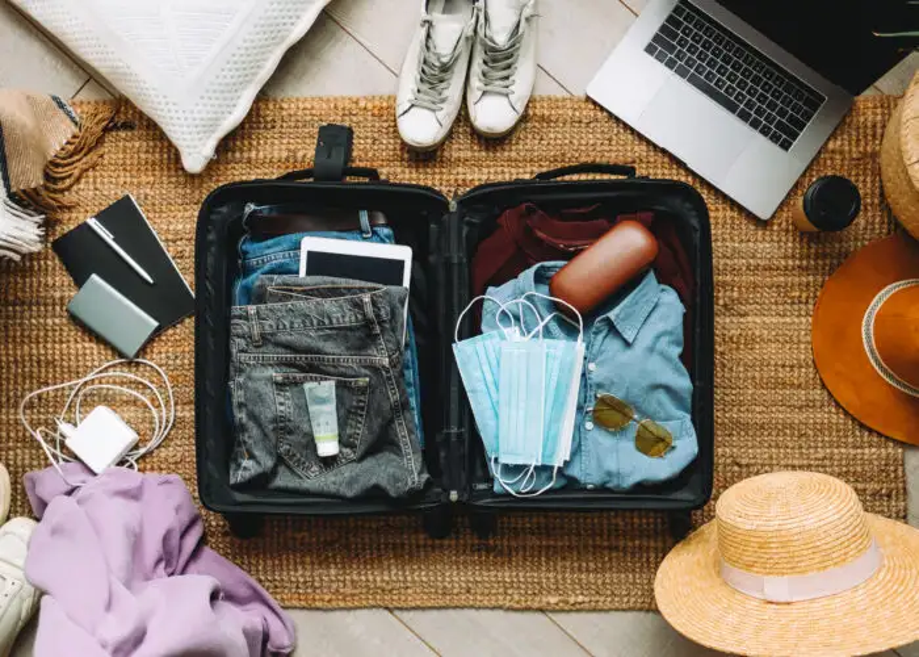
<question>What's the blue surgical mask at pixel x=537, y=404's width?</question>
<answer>0.10 m</answer>
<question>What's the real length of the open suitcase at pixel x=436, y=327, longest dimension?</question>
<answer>0.72 m</answer>
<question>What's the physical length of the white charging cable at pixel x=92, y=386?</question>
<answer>0.23 m</answer>
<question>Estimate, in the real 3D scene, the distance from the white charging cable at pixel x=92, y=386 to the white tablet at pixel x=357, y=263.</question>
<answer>0.48 m</answer>
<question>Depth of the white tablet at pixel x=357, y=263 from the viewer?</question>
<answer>1.75 m</answer>
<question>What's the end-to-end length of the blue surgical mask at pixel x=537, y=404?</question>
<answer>0.27 m</answer>
